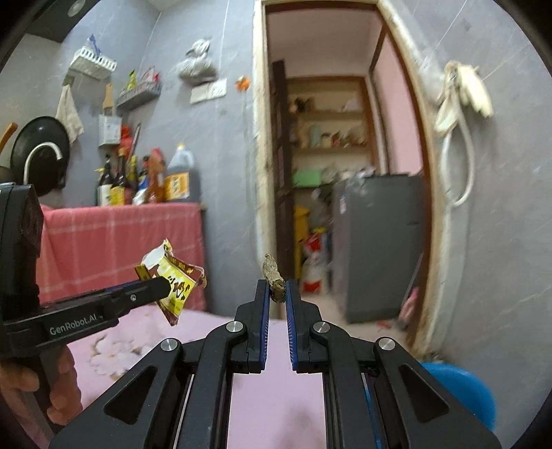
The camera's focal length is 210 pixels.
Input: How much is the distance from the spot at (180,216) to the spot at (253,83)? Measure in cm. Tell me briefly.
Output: Around 60.0 cm.
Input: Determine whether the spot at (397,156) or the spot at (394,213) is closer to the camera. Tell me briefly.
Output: The spot at (394,213), by the look of it.
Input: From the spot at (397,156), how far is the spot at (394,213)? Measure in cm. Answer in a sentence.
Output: It comes to 70.5 cm.
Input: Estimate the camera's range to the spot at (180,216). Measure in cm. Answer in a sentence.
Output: That's 62.8 cm.
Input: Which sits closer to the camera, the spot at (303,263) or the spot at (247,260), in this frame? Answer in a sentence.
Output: The spot at (247,260) is nearer the lens.
